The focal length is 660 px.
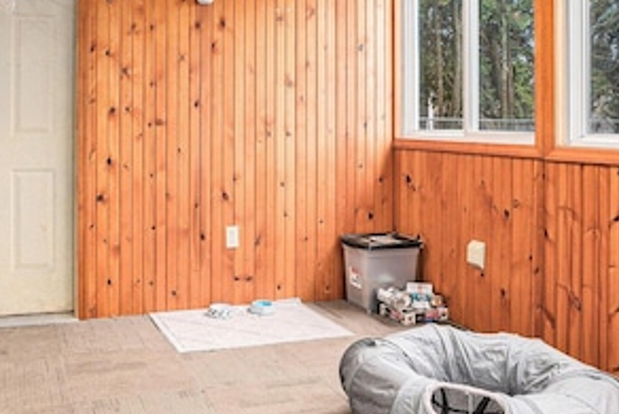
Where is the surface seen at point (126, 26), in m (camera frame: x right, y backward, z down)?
(-1.04, -3.55, -1.02)

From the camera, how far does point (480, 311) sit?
3786 mm

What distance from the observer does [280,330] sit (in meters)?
3.66

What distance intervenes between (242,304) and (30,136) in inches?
62.9

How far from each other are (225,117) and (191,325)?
3.98ft

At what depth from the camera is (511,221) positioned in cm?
353

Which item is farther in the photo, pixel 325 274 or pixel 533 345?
pixel 325 274

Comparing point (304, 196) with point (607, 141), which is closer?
point (607, 141)

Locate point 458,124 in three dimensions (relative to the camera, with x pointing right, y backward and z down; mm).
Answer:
(824, -4008, -490)

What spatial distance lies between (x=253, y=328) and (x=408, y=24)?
6.91ft

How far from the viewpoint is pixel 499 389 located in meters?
2.80

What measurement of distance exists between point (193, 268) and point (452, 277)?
145cm

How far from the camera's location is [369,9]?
422 centimetres

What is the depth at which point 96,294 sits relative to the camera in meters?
3.64

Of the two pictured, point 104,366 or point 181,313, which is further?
point 181,313

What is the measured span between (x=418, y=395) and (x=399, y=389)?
65 mm

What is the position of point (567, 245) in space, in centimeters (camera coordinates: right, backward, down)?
(109, -323, 15)

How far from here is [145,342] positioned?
3.33 metres

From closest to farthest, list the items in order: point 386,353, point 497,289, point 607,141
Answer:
1. point 386,353
2. point 607,141
3. point 497,289

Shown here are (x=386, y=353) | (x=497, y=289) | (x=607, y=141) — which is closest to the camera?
(x=386, y=353)

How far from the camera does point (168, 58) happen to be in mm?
3688

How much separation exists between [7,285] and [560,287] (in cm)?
277

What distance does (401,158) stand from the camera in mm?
4332
